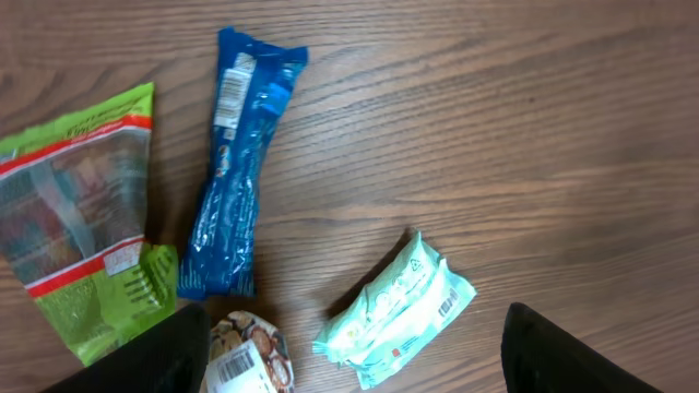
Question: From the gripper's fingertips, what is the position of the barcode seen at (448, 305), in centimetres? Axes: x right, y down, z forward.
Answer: (8.0, 5.3, 19.1)

